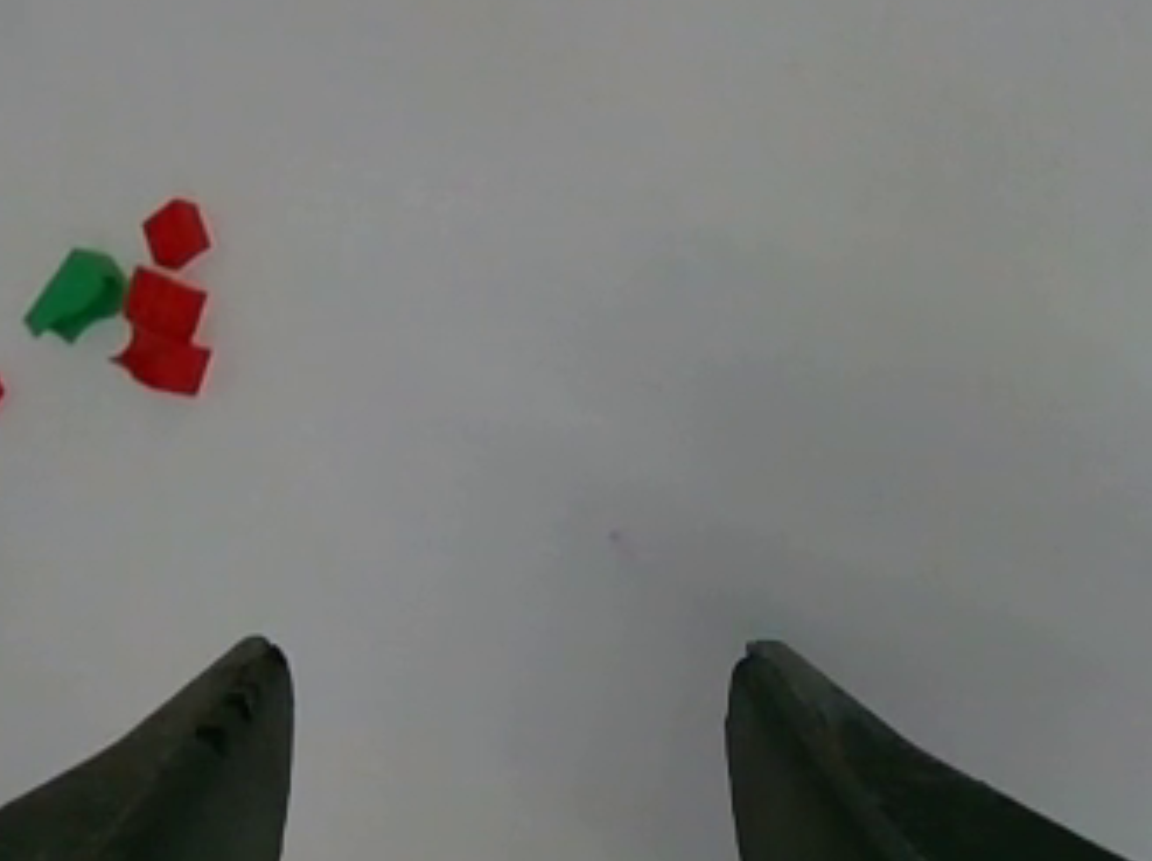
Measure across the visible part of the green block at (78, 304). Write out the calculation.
Real size ~ 2.9 cm
Edge pixels: (57, 334), (110, 260)
Size in the image = sqrt((110 - 57)**2 + (334 - 260)**2) = 91 px
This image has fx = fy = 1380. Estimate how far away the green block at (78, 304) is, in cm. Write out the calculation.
Depth = focal length * real size / size in the image = 1380 * 2.9 / 91 = 44.0 cm
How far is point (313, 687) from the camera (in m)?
0.39
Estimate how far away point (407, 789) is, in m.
0.37
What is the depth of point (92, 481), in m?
0.44
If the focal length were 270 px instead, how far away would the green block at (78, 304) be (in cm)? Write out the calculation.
Depth = focal length * real size / size in the image = 270 * 2.9 / 91 = 8.6 cm
